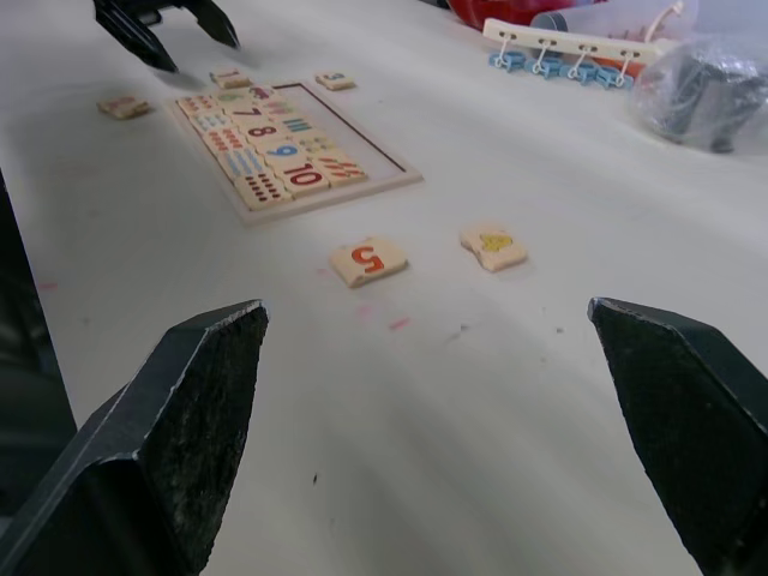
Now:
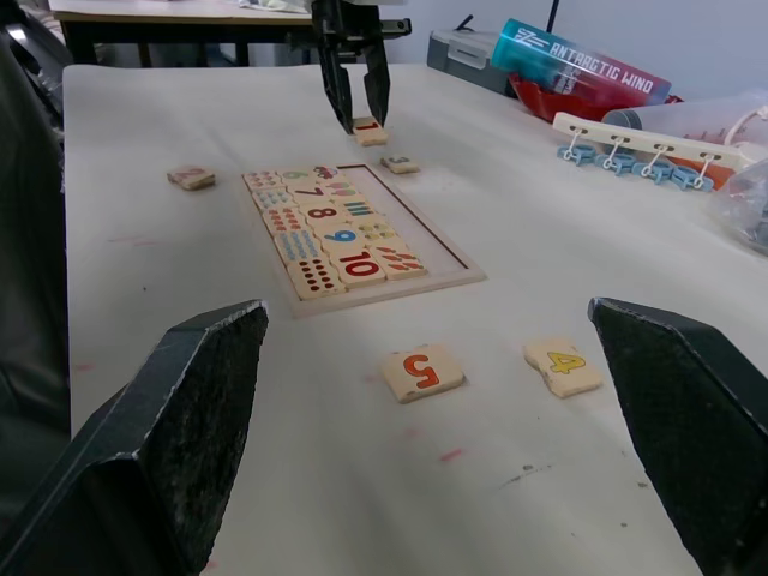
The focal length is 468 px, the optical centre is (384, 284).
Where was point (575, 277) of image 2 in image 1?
[505, 172]
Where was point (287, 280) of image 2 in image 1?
[235, 194]
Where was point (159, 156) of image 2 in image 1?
[83, 87]
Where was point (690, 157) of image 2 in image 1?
[612, 56]
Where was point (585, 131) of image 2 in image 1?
[513, 36]
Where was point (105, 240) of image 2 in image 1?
[43, 173]
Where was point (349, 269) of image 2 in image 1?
[294, 180]
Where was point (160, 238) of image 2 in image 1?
[101, 166]
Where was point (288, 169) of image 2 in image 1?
[223, 92]
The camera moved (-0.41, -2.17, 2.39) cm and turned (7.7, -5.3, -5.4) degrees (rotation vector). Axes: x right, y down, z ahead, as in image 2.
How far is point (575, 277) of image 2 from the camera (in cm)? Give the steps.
Match in image 1: (505, 172)
Lens distortion: small
With the camera's turn undone = (505, 172) rotated by (-7.7, 5.3, 5.4) degrees = (557, 248)
Shift in y = 248 - 277 = -29 px
Pixels from centre = 248 - 284 = -36 px
Depth = (focal length * move down - pixels from centre * move ahead) / shift = (468 * (-2.17) - (-36) * 2.39) / (-29) = (-1015.56 - (-86.04)) / (-29) = -929.52 / (-29) = 32.1 cm
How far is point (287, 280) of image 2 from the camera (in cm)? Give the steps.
Match in image 1: (235, 194)
Lens distortion: small
With the camera's turn undone = (235, 194) rotated by (-7.7, 5.3, 5.4) degrees = (289, 248)
Shift in y = 248 - 280 = -32 px
Pixels from centre = 248 - 284 = -36 px
Depth = (focal length * move down - pixels from centre * move ahead) / shift = (468 * (-2.17) - (-36) * 2.39) / (-32) = (-1015.56 - (-86.04)) / (-32) = -929.52 / (-32) = 29.0 cm
